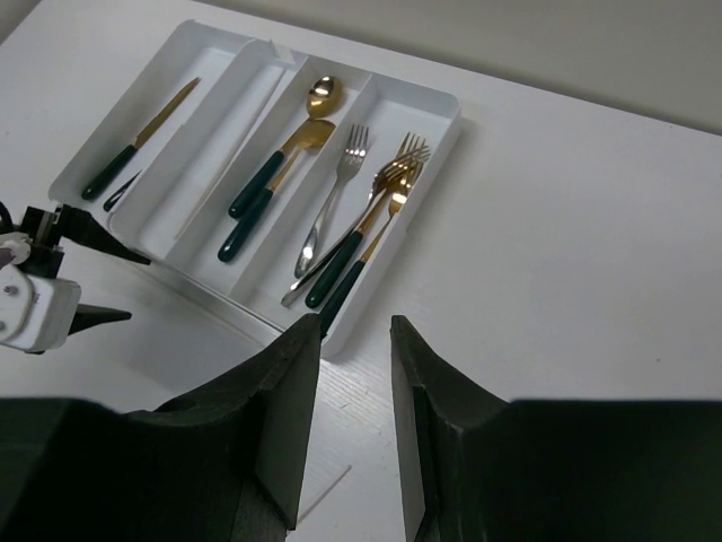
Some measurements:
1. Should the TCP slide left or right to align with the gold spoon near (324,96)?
left
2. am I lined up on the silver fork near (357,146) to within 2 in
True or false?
false
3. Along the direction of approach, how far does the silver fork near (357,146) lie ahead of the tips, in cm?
about 29.6 cm
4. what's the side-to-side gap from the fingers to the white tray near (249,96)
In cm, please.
13.6 cm left
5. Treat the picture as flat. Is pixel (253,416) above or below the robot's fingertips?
below
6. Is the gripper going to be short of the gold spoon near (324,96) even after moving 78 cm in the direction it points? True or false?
false
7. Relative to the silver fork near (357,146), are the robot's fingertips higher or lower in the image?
lower
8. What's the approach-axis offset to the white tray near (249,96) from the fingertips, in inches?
about 15.5 in
